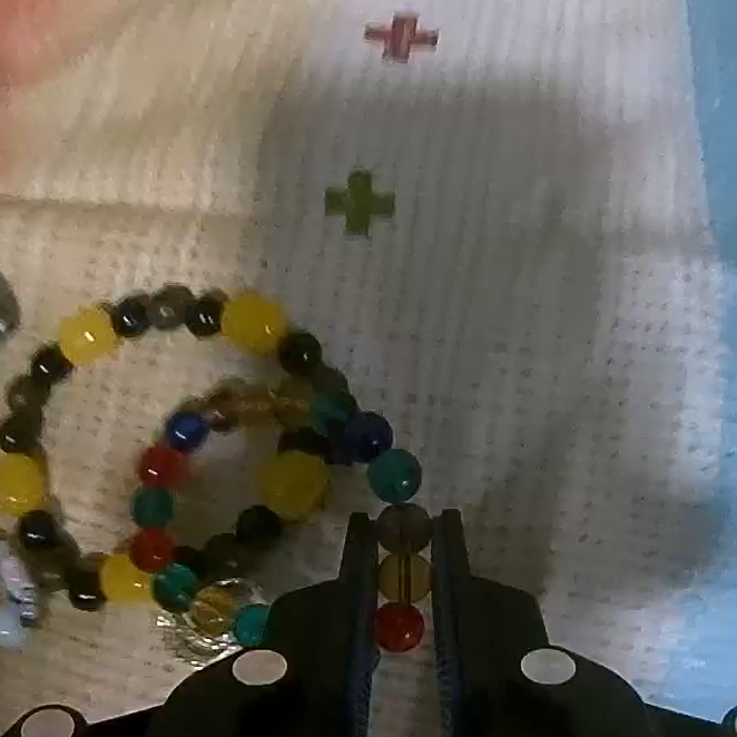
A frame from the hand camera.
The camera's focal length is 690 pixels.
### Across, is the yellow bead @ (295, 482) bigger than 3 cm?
No

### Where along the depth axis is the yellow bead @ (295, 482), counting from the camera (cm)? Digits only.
14

